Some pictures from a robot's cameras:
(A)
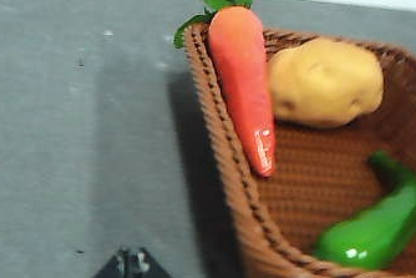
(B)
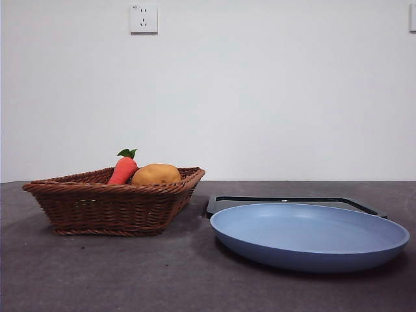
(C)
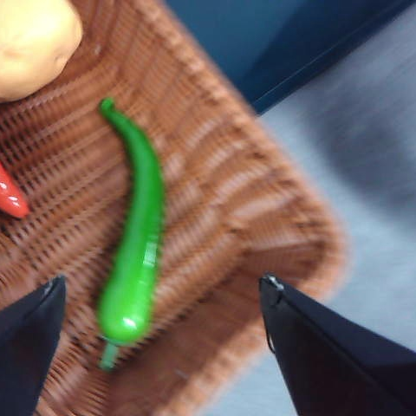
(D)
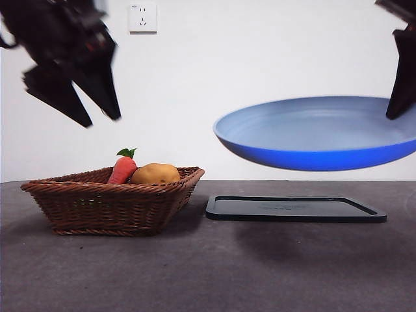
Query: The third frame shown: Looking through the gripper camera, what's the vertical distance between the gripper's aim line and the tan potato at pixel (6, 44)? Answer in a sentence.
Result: To line the gripper up with the tan potato at pixel (6, 44) in its own frame, it must move 8.1 cm up.
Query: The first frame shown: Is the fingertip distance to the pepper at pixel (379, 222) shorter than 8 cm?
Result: no
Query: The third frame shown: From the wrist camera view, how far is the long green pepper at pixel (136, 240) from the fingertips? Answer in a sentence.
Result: The straight-line distance between the gripper tips and the long green pepper at pixel (136, 240) is 11.0 cm.
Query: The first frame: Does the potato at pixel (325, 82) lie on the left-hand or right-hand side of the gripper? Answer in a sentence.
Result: The side of the gripper that the potato at pixel (325, 82) is on is the right.
